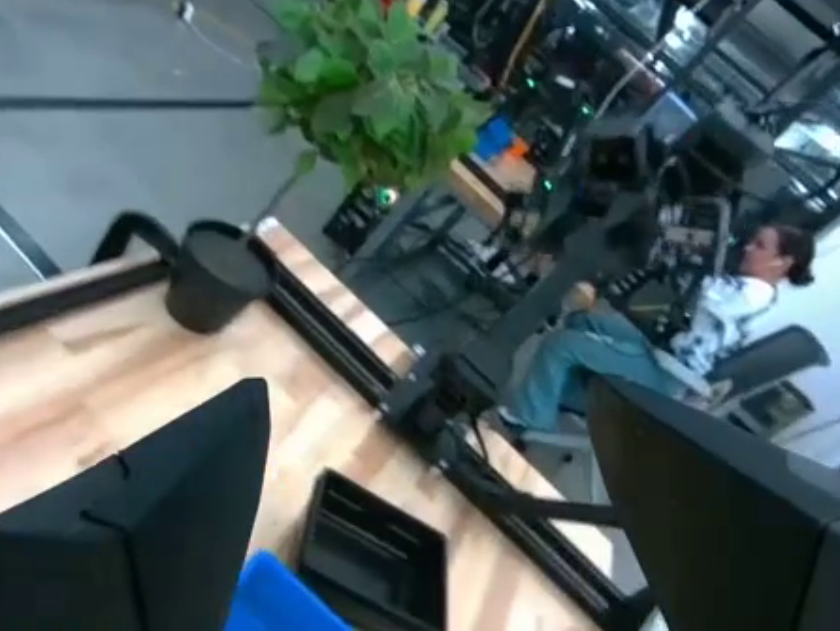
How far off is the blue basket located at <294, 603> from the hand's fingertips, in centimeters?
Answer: 44.6 centimetres.
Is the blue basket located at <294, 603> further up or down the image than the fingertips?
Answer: Down.
